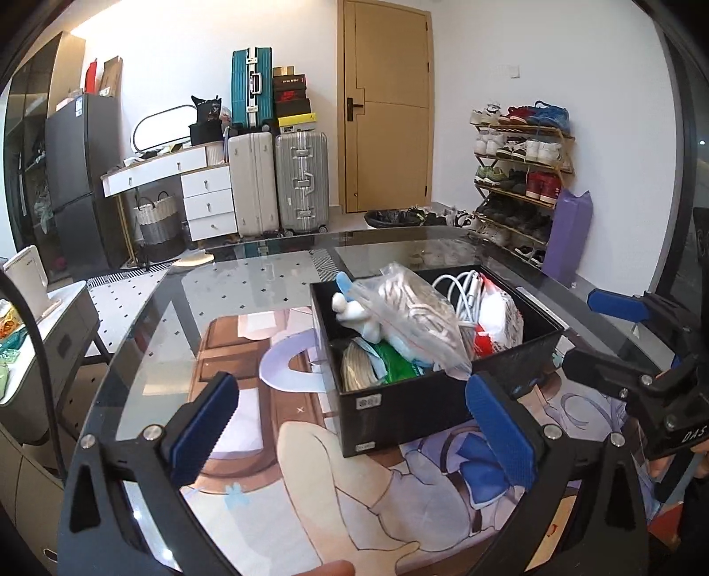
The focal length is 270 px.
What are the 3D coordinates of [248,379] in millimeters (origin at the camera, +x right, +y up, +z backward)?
(-94, -76, -223)

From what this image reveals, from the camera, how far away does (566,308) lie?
0.324 metres

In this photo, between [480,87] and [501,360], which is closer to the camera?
[501,360]

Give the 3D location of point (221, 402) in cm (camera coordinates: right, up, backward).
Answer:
(-4.9, -4.0, -8.6)

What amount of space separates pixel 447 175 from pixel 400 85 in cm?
96.0

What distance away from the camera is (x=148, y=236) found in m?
1.506

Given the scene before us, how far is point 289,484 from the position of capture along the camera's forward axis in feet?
0.469

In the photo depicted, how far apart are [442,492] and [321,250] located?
44.4 centimetres

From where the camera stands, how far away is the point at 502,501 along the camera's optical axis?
12.2 cm

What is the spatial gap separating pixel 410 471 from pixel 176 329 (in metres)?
0.301

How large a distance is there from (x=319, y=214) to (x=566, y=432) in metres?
1.848

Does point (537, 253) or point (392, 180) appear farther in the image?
point (392, 180)

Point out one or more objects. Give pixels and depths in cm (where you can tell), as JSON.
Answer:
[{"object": "black box", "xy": [443, 401], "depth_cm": 15.3}, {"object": "table stand suitcases", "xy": [301, 184], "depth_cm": 166.8}, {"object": "shoe rack", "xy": [521, 177], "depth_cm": 131.6}, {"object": "blue-and-white plush", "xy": [352, 306]}, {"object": "red-and-white packet", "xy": [494, 317], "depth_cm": 16.8}, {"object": "printed mat", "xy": [319, 483], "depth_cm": 14.6}]

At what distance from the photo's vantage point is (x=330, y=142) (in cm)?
202.3

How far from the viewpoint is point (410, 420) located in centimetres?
15.4

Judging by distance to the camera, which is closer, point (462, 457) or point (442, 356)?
point (442, 356)

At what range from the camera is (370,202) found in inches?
94.86

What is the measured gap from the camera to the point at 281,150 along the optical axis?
1530mm
